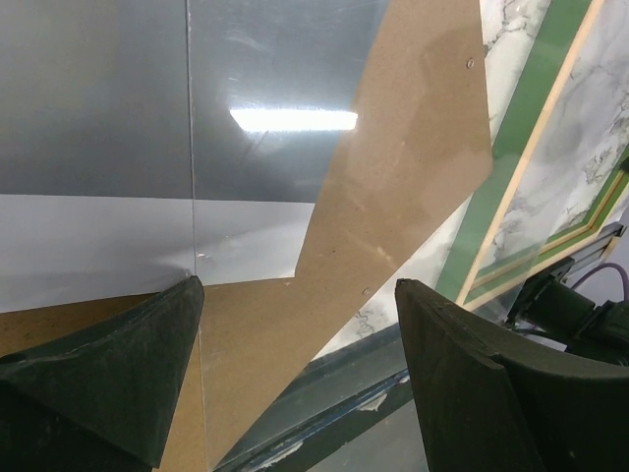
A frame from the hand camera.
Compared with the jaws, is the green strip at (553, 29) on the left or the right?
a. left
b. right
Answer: b.
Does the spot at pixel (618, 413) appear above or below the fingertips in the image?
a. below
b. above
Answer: a.
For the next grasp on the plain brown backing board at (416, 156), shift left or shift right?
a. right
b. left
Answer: a.
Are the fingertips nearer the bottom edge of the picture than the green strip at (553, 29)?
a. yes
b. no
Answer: a.
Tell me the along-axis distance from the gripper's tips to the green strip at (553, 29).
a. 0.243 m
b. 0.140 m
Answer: b.
